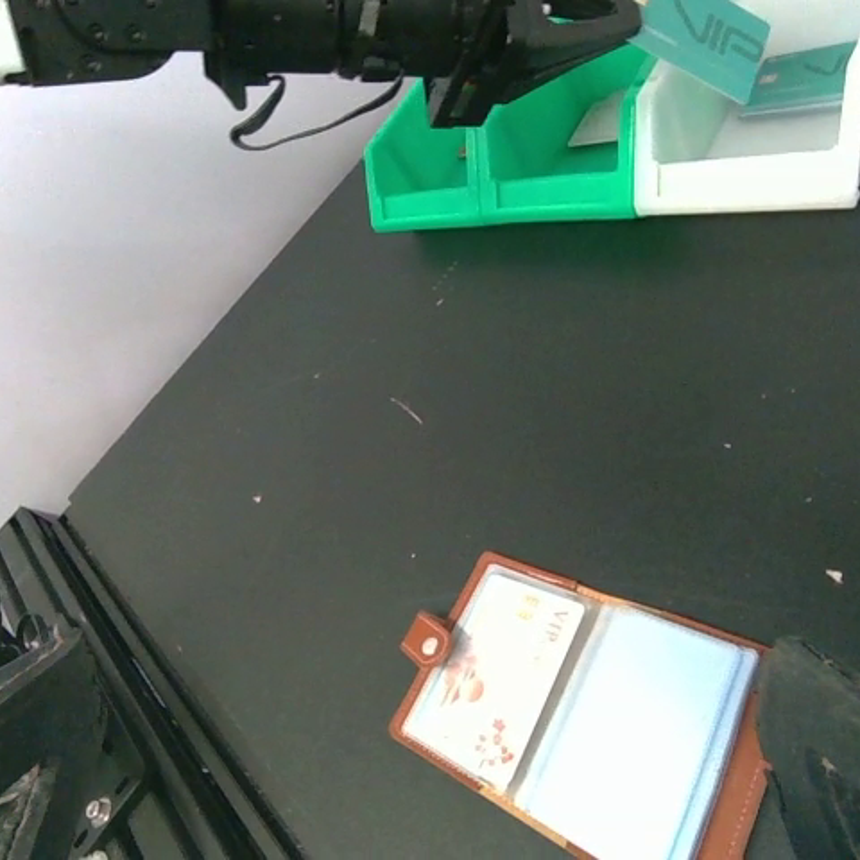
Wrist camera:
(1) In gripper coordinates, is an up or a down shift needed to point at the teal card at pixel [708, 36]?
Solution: It's up in the gripper's frame.
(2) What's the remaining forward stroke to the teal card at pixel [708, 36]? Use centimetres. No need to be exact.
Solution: 35 cm from the fingertips.
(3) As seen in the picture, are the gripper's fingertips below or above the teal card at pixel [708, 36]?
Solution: The gripper's fingertips appear below the teal card at pixel [708, 36] in the picture.
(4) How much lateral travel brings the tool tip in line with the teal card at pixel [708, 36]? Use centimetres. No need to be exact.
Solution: Close to 15 cm to the right.
